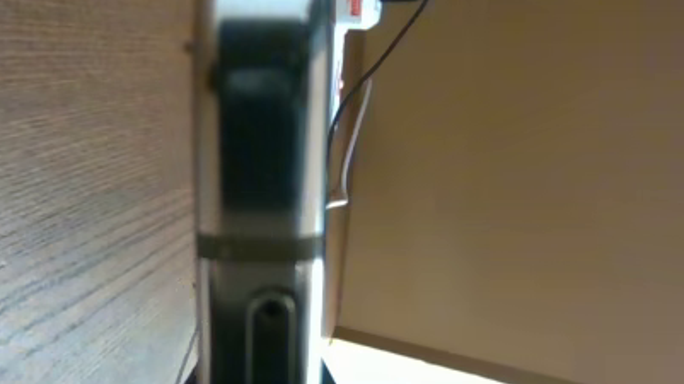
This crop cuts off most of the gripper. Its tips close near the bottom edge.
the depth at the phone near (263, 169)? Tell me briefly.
That's 0.056 m.
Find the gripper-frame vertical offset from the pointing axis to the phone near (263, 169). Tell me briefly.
Around 0.047 m up, I think.
